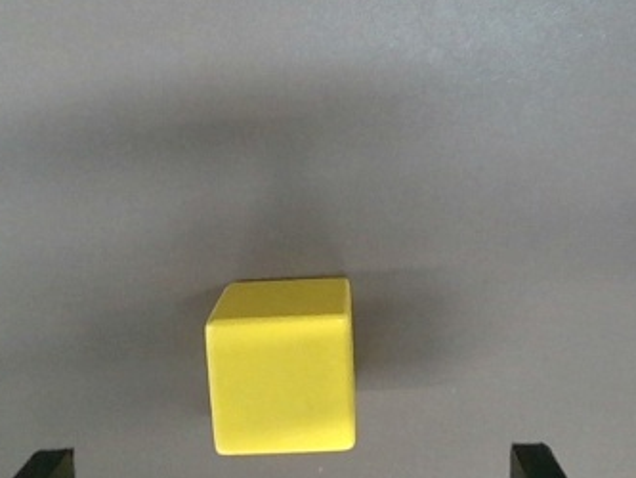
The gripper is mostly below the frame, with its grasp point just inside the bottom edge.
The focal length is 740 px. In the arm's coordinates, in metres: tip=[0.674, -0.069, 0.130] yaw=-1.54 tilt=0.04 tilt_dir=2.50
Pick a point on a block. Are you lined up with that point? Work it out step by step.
Block: pixel (283, 366)
Where the gripper would land: (314, 328)
Offset right in the image ≈ -0.011 m
Offset up in the image ≈ -0.013 m
Image right, in the arm's axes = (cos(yaw), sin(yaw)) = (cos(-1.54), sin(-1.54)) = (0.031, -1.000)
Image up, in the arm's axes = (-sin(yaw), cos(yaw)) = (1.000, 0.031)
Move = offset right · image right + offset up · image up = -0.011 · (0.031, -1.000) + (-0.013) · (1.000, 0.031) = (-0.013, 0.011) m
Goal = tip + move = (0.674, -0.069) + (-0.013, 0.011) = (0.661, -0.058) m
Length of the move = √((-0.013)² + 0.011²) = 0.017 m
Lined up (within 0.02 m)? 0.017 < 0.02, so yes
